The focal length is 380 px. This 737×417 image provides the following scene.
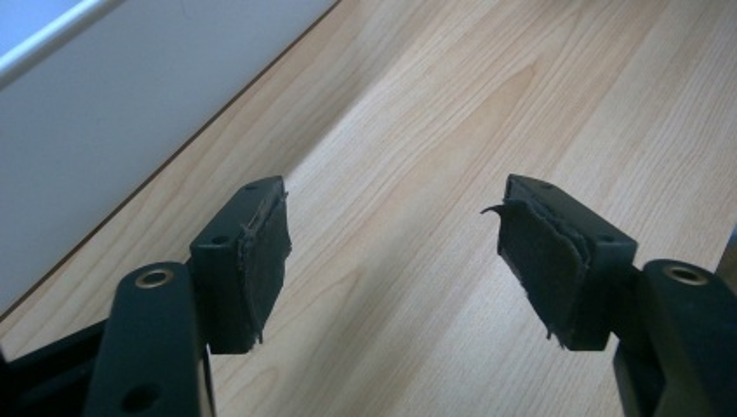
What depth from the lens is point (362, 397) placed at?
0.141m

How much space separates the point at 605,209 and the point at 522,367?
85 millimetres

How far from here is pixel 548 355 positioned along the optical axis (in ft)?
0.496

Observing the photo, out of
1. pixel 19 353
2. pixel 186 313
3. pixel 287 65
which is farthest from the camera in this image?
pixel 287 65

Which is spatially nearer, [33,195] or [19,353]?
[33,195]

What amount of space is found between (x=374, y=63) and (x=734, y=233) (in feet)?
0.635

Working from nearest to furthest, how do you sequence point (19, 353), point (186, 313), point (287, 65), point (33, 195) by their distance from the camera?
point (186, 313) → point (33, 195) → point (19, 353) → point (287, 65)

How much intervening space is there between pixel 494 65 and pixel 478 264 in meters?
0.108

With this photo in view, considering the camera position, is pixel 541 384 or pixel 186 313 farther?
pixel 541 384

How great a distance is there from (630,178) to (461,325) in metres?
0.113

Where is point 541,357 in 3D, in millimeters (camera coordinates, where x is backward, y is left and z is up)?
(-151, -70, -60)

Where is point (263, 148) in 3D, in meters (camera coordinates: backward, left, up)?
(-0.171, 0.047, 0.027)

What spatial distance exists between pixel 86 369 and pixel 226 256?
0.029 meters

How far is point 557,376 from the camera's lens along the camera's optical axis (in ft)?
0.488

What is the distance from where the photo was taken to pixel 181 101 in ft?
0.472

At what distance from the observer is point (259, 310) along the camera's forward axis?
80mm

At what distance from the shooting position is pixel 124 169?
0.465 feet

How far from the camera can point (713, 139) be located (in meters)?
0.194

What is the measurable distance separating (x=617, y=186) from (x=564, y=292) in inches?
5.28

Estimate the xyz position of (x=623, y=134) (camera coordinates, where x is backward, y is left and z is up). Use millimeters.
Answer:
(-190, -130, 37)

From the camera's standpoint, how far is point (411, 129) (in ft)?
0.593

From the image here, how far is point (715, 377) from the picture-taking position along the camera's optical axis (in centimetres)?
4.8
